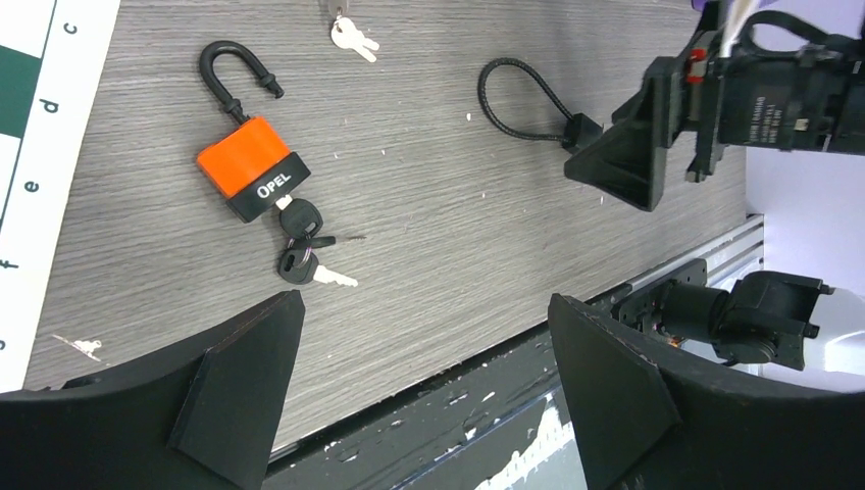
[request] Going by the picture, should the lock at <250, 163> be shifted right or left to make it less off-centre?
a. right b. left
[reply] a
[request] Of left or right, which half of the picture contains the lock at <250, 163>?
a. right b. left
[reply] b
